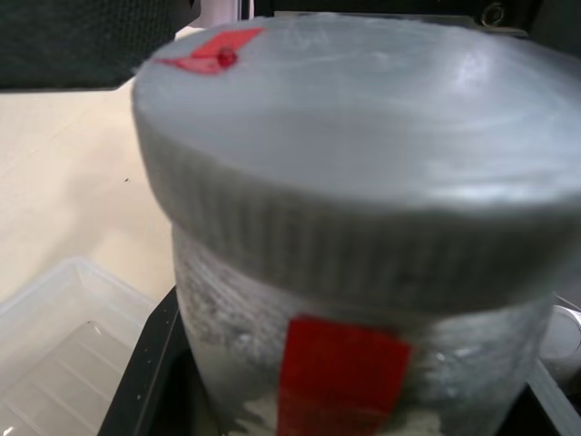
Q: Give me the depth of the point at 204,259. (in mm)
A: 62 mm
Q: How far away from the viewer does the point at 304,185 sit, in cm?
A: 5.4 cm
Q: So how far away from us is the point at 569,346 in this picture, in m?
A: 0.256 m
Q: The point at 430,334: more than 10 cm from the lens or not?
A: no
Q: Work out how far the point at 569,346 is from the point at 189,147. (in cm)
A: 31.1 cm
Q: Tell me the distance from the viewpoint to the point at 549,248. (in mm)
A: 64 mm
